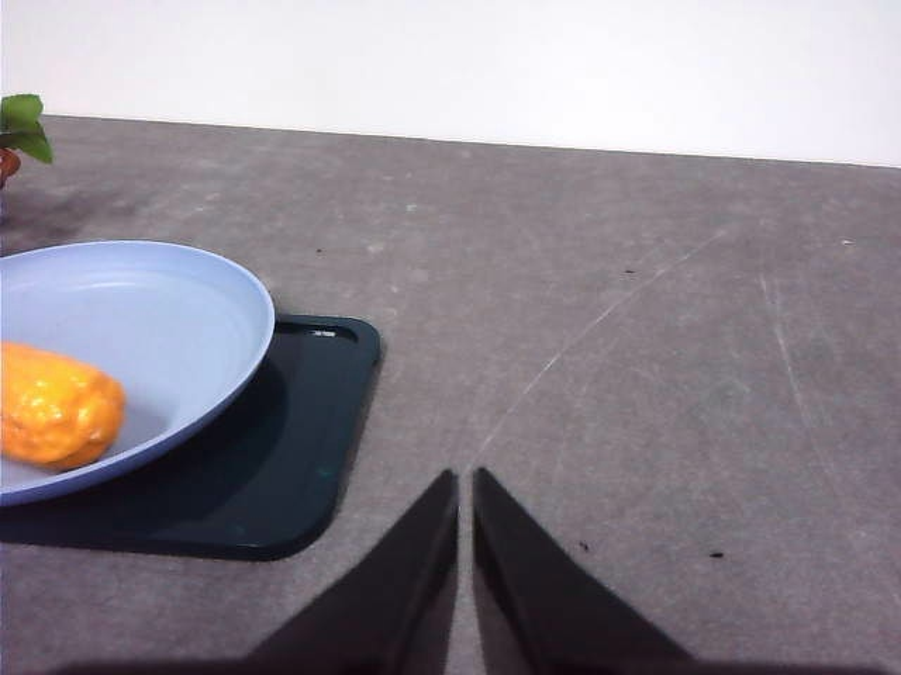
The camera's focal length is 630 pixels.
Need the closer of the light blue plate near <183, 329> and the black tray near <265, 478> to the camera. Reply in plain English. That's the black tray.
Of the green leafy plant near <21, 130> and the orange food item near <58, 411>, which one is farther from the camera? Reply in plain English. The more distant is the green leafy plant.
